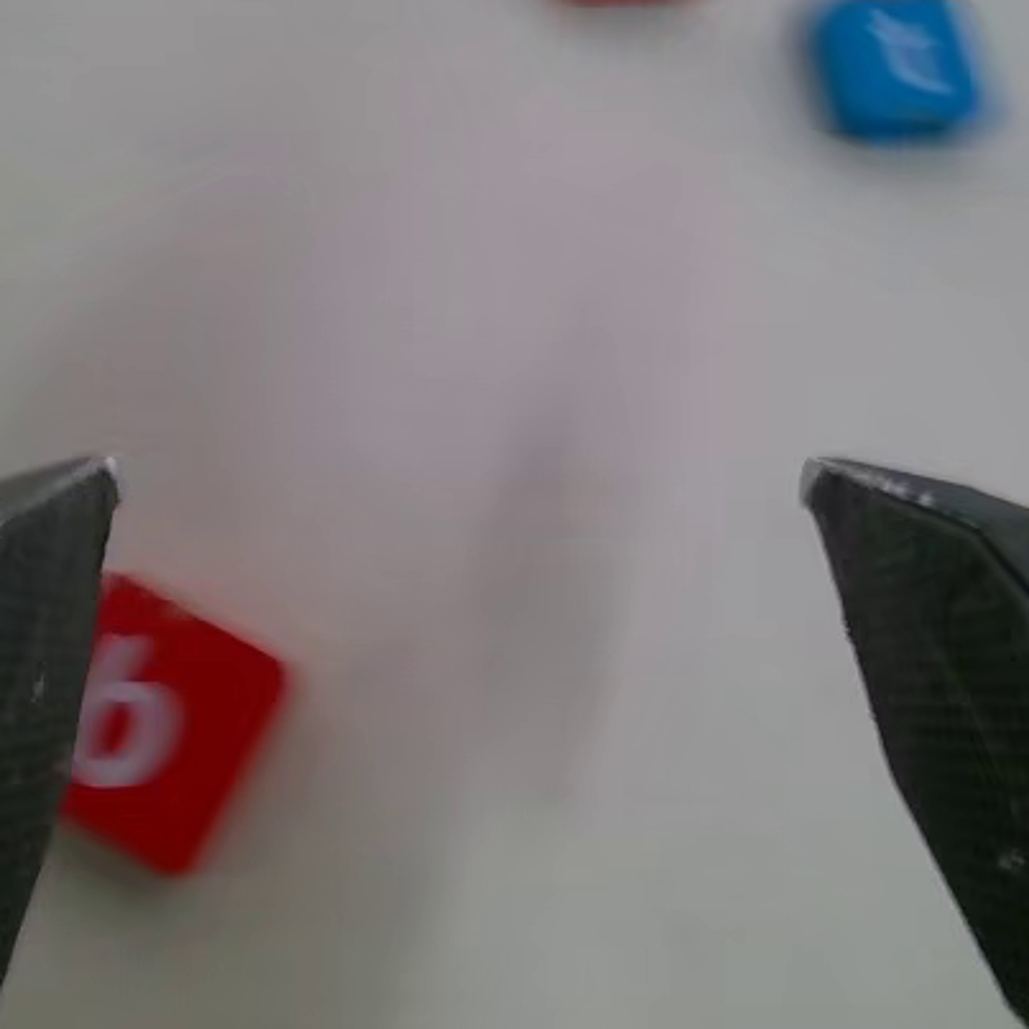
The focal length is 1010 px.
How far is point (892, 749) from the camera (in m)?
0.087
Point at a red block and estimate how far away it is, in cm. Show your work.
Position in the image: (180, 708)
Opposite edges: (92, 832), (205, 620)
Span in pixels = √((205 − 92)² + (832 − 620)²) = 240 px
Actual span ≈ 3.1 cm
Depth = focal length × actual span ÷ span in pixels = 1010 × 3.1 ÷ 240 = 13.0 cm
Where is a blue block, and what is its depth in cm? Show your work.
Position in the image: (900, 72)
Opposite edges: (816, 70), (979, 64)
Span in pixels = √((979 − 816)² + (70 − 64)²) = 163 px
Actual span ≈ 3.1 cm
Depth = focal length × actual span ÷ span in pixels = 1010 × 3.1 ÷ 163 = 19.2 cm
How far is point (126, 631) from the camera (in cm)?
14.0
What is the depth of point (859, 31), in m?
0.198
